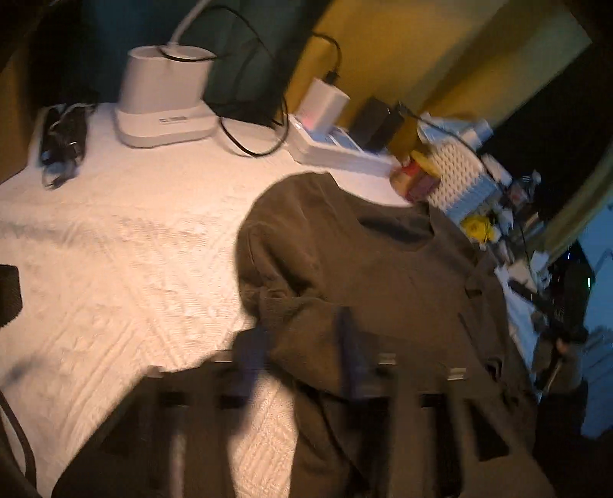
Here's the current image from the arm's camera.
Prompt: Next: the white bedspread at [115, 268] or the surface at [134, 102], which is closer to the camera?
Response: the white bedspread at [115, 268]

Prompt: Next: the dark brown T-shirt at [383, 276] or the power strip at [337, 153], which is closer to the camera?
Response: the dark brown T-shirt

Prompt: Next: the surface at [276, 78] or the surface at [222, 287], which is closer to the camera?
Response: the surface at [222, 287]

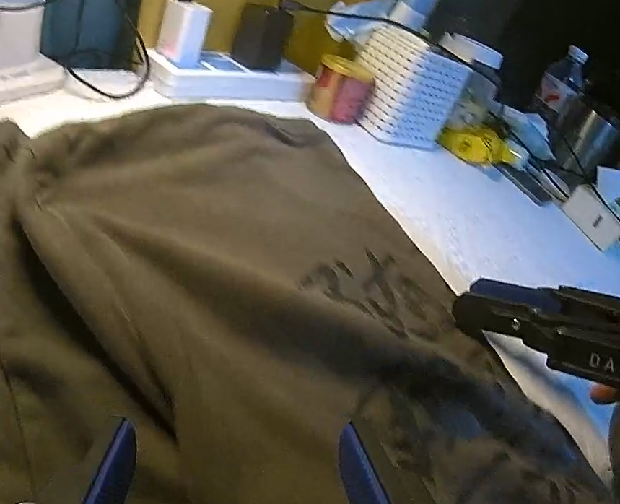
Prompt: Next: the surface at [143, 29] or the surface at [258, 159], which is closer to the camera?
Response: the surface at [258, 159]

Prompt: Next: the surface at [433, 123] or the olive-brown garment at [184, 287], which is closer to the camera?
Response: the olive-brown garment at [184, 287]

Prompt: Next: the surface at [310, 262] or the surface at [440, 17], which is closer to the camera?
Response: the surface at [310, 262]

